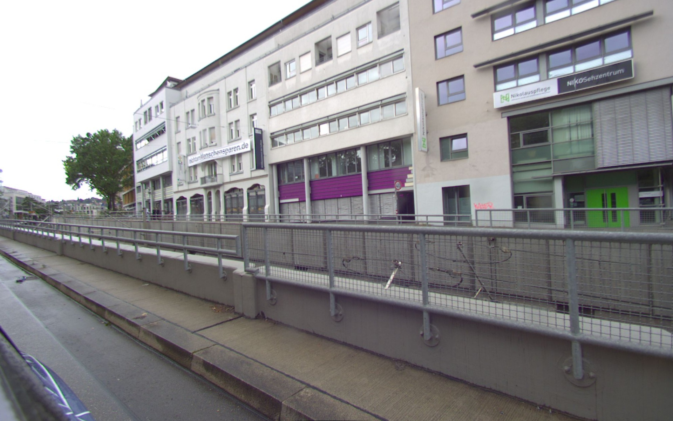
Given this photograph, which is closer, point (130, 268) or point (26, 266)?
point (130, 268)

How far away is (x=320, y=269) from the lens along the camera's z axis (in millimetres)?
14669

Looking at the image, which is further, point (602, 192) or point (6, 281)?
point (602, 192)

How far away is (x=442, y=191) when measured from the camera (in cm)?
2326

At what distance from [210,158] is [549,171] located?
33.3 metres

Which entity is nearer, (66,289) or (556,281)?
(66,289)

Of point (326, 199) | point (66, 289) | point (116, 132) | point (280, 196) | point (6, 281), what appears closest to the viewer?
point (66, 289)

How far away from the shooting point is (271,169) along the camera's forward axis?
34.9 metres

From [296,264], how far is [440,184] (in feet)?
40.3

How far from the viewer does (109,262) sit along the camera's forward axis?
7.93 metres

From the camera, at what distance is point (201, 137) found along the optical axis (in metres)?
41.3

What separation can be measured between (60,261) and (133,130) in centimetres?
6511

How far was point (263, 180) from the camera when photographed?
35236mm

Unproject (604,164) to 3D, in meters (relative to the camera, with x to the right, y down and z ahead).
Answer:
(14.06, -2.24, 17.99)

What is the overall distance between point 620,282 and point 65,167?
9143 cm

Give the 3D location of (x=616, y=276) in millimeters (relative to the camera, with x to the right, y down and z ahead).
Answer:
(6708, 1528, 8221)

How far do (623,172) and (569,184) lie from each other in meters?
2.47

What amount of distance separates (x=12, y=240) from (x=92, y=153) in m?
60.4

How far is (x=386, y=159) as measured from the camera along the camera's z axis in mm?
32225

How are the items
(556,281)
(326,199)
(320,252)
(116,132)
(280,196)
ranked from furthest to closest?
(116,132), (280,196), (326,199), (320,252), (556,281)

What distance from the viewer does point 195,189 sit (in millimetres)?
44109

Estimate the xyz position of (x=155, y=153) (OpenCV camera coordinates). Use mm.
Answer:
(-26228, -8014, 52042)

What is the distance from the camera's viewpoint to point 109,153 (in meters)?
72.6
